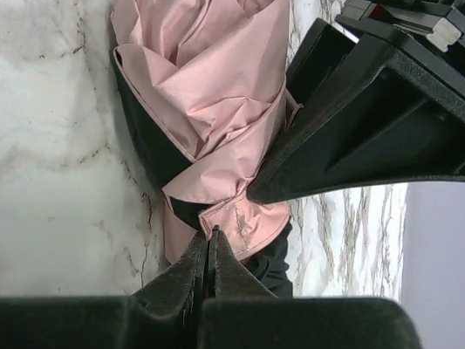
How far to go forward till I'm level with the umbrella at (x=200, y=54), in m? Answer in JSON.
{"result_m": 0.037}

